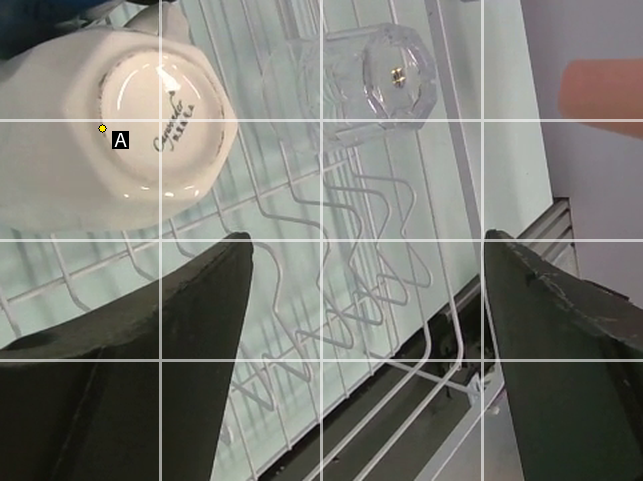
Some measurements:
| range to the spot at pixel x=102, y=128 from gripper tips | 9.0 centimetres. |
